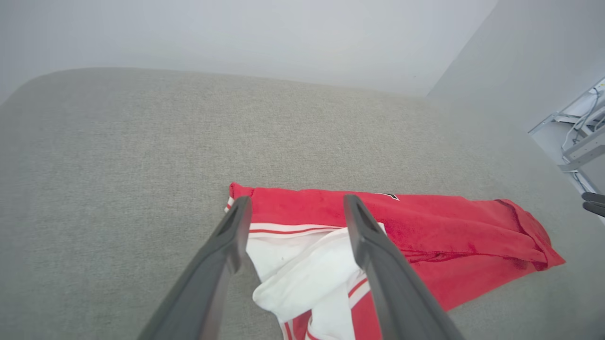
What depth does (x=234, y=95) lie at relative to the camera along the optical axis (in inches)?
14.91

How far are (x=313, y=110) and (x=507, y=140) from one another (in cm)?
48.8

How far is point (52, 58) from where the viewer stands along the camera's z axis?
48.4cm

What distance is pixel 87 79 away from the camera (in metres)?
0.337

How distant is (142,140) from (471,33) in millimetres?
843

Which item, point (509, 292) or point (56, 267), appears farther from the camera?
point (509, 292)

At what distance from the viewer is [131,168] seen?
0.845ft

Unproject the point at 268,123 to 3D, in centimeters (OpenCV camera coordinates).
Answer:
(-4.9, -5.8, 34.9)

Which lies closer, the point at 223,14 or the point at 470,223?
the point at 470,223

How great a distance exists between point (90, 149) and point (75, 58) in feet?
1.344

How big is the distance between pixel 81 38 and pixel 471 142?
2.748 feet

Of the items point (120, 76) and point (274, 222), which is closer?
point (274, 222)

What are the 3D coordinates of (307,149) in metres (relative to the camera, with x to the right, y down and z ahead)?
(0.009, -0.019, 0.333)

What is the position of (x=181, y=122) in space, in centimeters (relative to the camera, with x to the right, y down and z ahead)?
(-16.3, -5.5, 31.5)

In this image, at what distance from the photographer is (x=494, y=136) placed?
0.526 meters

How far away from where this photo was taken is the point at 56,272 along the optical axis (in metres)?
0.187

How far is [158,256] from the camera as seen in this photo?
0.702 feet

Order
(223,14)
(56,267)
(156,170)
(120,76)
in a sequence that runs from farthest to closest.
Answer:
1. (223,14)
2. (120,76)
3. (156,170)
4. (56,267)

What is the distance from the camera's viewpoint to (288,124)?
0.357 metres

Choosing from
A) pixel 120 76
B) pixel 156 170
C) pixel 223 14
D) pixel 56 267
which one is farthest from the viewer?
pixel 223 14

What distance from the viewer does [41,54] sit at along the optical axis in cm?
47.1

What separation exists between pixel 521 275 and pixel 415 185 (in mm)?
180

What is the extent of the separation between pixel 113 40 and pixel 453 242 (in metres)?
0.720
